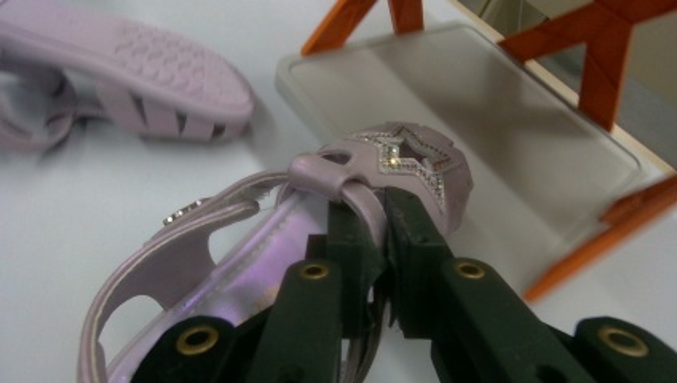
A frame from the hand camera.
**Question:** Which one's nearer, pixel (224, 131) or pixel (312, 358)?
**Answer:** pixel (312, 358)

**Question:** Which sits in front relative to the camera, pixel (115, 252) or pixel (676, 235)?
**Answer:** pixel (115, 252)

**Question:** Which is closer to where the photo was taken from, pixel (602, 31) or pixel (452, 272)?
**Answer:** pixel (452, 272)

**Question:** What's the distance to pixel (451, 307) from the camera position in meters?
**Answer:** 0.065 m

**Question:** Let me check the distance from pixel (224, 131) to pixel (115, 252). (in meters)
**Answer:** 0.087 m

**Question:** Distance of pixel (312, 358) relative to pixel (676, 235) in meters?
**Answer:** 0.365 m

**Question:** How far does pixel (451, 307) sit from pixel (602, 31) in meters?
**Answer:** 0.347 m

